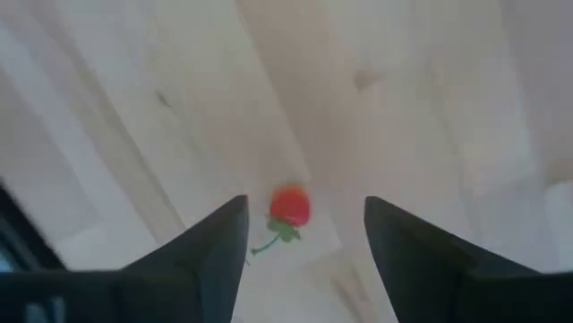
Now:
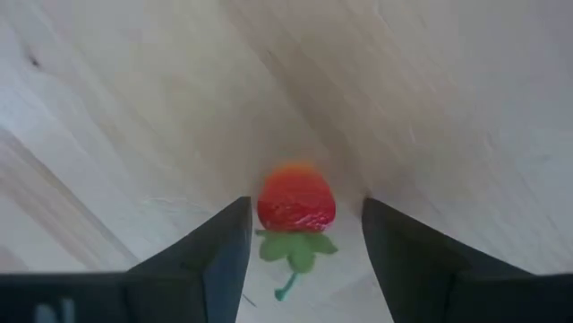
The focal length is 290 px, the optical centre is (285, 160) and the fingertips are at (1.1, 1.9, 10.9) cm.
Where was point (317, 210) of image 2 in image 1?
[299, 214]
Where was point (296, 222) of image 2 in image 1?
[287, 217]
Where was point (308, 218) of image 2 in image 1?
[293, 217]
